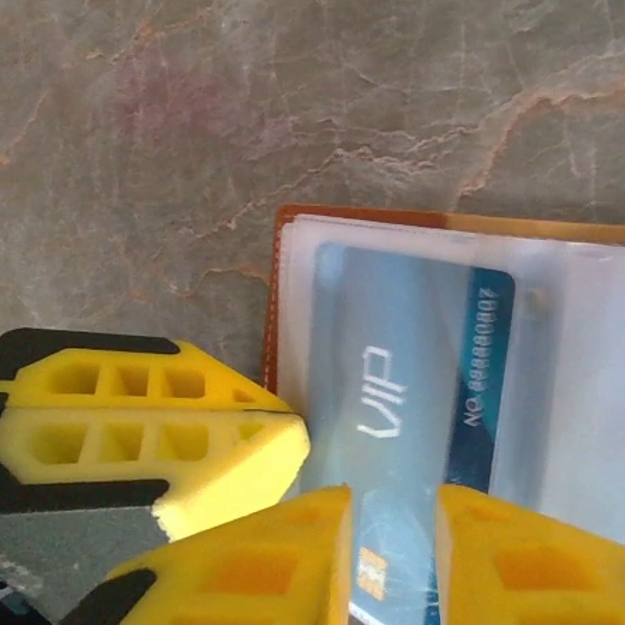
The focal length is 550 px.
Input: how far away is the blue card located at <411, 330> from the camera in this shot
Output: approximately 5in
